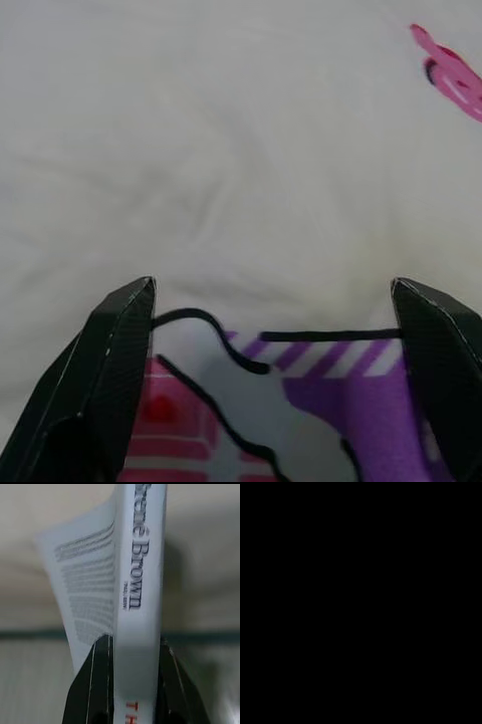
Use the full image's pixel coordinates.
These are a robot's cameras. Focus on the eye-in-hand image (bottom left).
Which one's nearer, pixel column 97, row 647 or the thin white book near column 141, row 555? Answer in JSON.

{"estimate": "thin white book near column 141, row 555"}

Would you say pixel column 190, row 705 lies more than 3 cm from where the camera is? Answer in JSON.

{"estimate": true}

